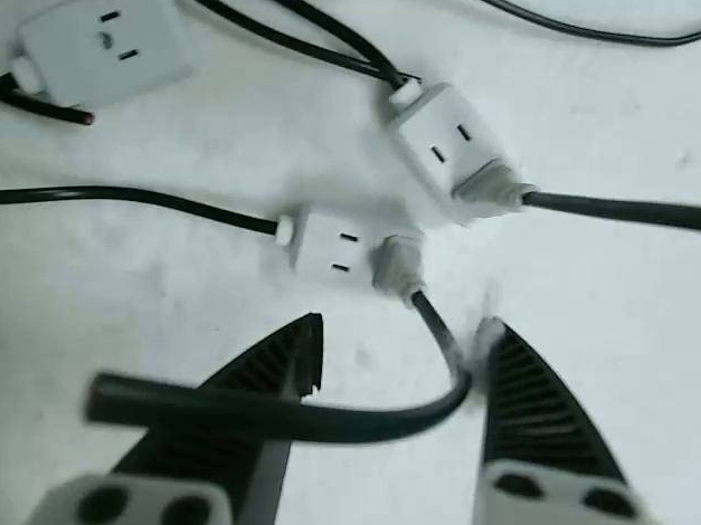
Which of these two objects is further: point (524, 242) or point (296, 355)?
point (524, 242)

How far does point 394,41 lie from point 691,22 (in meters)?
0.117

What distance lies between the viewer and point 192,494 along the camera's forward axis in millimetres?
73

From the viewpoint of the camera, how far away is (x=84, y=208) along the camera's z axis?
196mm

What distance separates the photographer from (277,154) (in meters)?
0.195

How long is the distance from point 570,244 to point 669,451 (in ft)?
0.418

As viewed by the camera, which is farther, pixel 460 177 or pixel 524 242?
pixel 524 242

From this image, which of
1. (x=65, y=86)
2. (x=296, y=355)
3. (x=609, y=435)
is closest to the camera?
(x=296, y=355)

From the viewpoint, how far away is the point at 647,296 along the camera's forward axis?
0.733 feet

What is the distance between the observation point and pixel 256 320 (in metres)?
0.214

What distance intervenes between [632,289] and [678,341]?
3.7 cm

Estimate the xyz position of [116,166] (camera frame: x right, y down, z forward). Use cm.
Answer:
(-8.8, -3.6, 19.2)

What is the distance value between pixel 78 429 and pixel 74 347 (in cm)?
4.0

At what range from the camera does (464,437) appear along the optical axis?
0.239 m

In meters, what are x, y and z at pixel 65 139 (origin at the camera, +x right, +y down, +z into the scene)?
(-0.104, -0.045, 0.188)

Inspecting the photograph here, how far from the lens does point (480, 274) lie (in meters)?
0.215

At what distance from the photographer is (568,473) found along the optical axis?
80mm

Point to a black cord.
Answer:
[276,414]

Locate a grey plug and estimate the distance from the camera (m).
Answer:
(398, 261), 0.186 m
